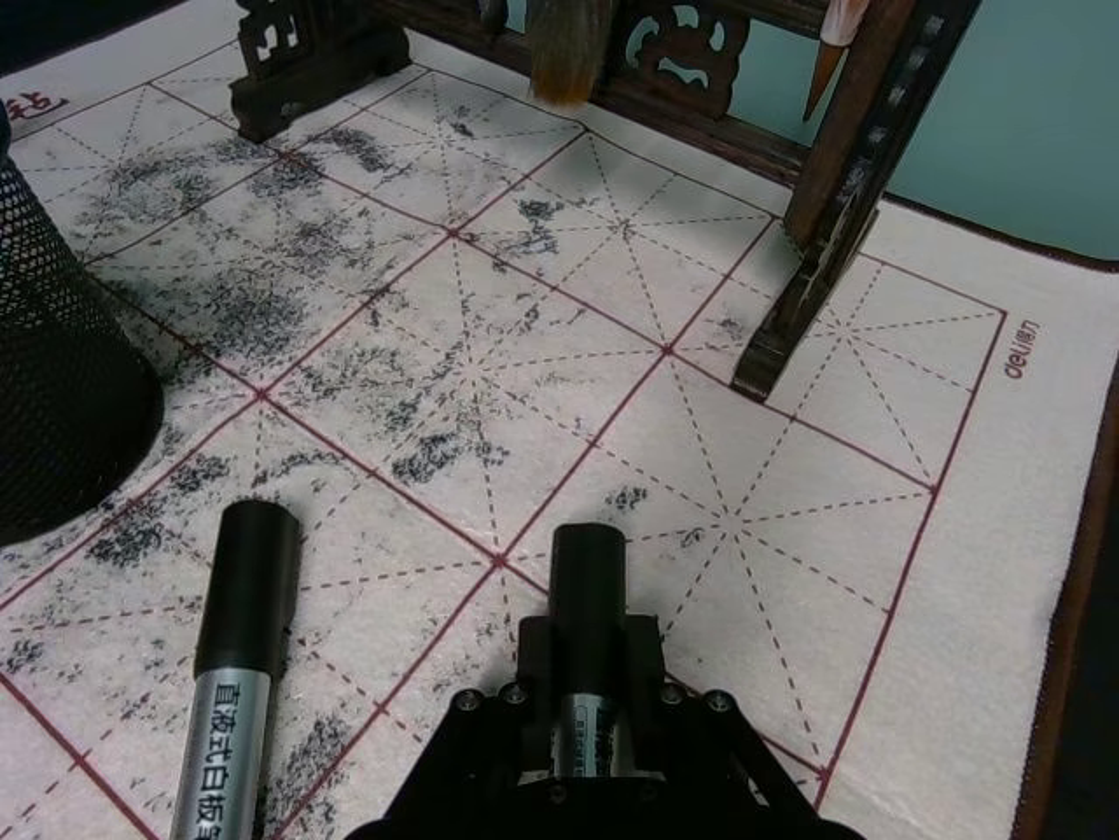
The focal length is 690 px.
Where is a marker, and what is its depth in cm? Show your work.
Position in the image: (250, 595)
Edges: (195, 665), (275, 681)
Size in the image = sqrt((275 - 195)^2 + (681 - 665)^2) = 82 px
Real size ≈ 1.9 cm
Distance from the camera = focal length * real size / size in the image = 690 * 1.9 / 82 = 16.0 cm
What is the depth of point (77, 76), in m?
0.336
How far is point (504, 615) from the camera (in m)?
0.188
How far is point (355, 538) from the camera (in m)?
0.199
